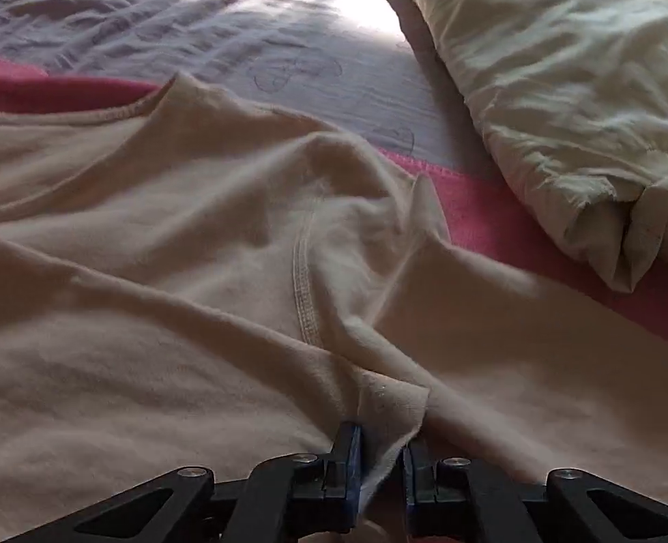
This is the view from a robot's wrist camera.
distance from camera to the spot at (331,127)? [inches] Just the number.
9.8
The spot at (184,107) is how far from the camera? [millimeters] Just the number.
229
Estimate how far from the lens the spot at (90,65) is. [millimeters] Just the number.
280
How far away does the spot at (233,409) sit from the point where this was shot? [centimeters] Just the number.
16.1
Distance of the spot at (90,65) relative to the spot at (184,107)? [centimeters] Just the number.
11.2
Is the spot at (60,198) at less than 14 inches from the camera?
Yes
